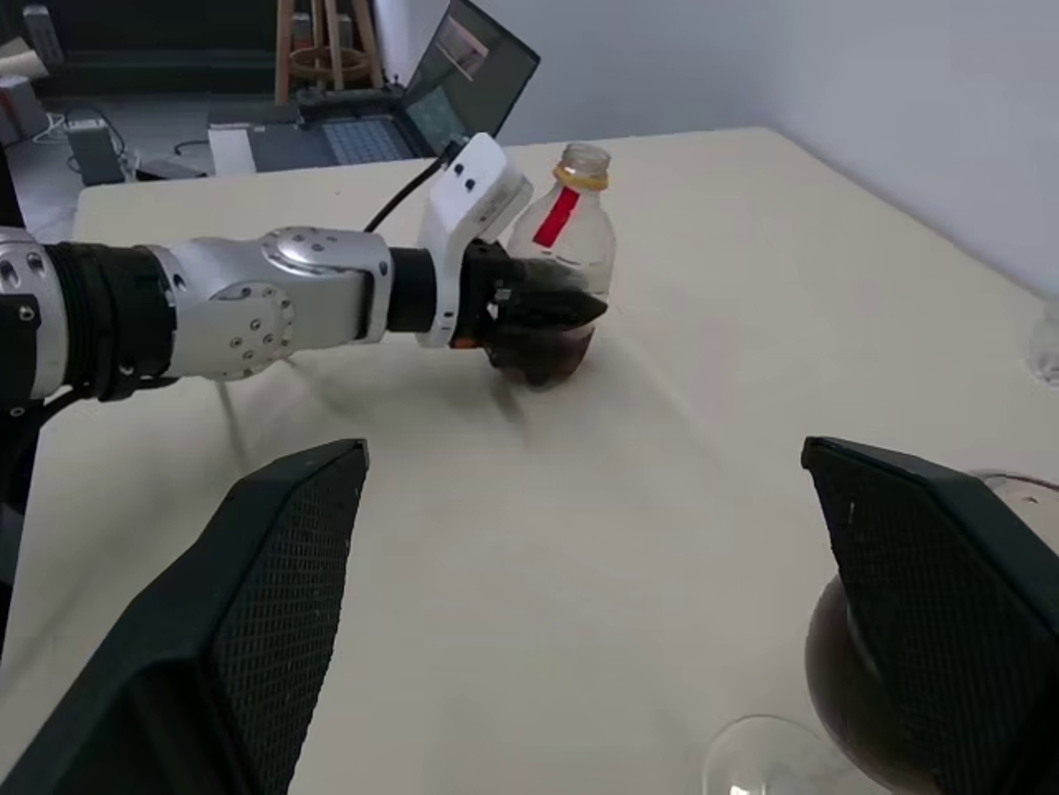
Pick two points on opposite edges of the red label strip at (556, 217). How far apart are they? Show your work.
Real size ≈ 3.6 cm
Edge pixels: (540, 246), (573, 190)
Apparent size = √((573 − 540)² + (246 − 190)²) = 65 px
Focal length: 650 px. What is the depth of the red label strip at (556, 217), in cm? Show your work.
Distance from the camera = focal length × real size ÷ apparent size = 650 × 3.6 ÷ 65 = 36.0 cm
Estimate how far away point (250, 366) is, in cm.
31.7
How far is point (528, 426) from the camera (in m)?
0.405
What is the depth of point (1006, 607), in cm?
6.2
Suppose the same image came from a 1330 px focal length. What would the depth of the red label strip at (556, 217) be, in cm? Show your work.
Distance from the camera = focal length × real size ÷ apparent size = 1330 × 3.6 ÷ 65 = 73.7 cm
